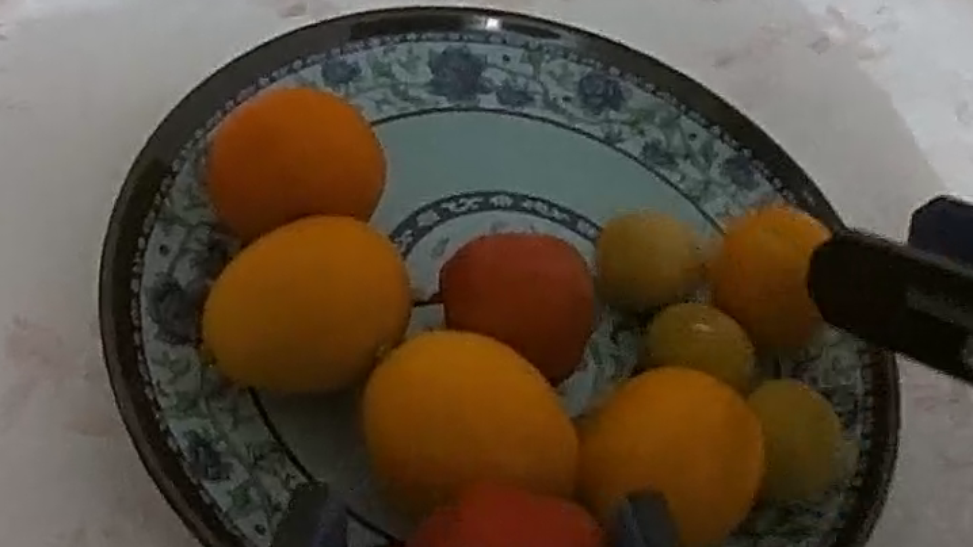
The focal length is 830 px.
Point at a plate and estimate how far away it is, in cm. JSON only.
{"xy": [510, 119], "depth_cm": 21.6}
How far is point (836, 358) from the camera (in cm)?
18.3
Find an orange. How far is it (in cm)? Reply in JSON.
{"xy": [292, 150], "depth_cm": 15.2}
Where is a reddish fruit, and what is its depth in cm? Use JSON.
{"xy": [525, 291], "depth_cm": 15.0}
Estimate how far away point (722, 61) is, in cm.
26.9
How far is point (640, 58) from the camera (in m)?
0.224
